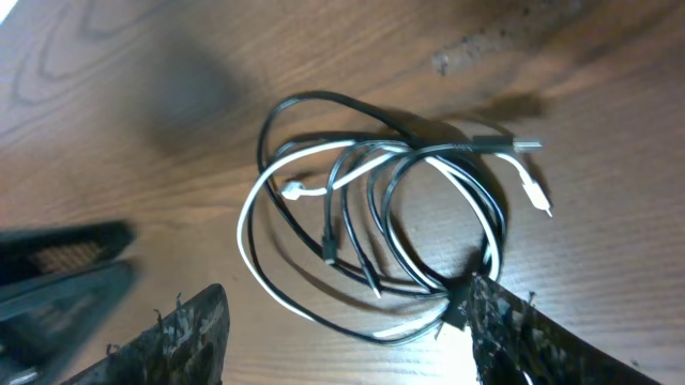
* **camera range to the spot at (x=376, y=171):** 252 mm.
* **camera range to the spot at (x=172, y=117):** 344 mm.
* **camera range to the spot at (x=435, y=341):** 251 mm.
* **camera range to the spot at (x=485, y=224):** 221 mm.
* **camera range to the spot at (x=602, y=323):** 202 mm.
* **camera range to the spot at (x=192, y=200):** 347 mm.
